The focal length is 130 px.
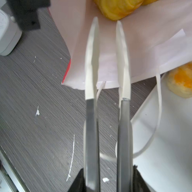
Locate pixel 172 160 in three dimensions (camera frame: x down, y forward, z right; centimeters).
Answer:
(10.4, 20.9, 13.1)

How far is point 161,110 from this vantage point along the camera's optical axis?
0.234 meters

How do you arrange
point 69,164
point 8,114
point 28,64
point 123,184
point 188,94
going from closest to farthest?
point 123,184, point 188,94, point 69,164, point 8,114, point 28,64

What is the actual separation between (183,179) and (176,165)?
21mm

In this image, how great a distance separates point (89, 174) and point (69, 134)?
206 millimetres

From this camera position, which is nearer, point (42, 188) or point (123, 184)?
point (123, 184)

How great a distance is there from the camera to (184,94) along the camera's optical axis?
21.1 cm

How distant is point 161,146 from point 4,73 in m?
0.390

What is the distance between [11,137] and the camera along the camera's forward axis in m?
0.299

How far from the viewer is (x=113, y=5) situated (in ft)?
0.674

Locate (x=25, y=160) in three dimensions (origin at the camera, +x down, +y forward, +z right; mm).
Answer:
(122, 277, -140)

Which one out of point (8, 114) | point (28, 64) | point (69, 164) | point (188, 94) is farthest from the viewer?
point (28, 64)

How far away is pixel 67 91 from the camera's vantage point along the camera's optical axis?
295 millimetres

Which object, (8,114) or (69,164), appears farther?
(8,114)

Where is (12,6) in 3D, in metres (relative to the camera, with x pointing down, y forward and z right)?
(-0.045, 0.076, -0.044)

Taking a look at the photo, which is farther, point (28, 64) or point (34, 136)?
point (28, 64)

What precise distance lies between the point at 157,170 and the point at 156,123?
0.074 metres

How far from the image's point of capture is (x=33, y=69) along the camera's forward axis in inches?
13.10

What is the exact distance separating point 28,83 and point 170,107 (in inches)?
12.32

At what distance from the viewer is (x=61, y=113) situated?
285 millimetres

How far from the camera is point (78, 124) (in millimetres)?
269

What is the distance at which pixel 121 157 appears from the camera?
0.248ft

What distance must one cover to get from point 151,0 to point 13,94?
0.337 m
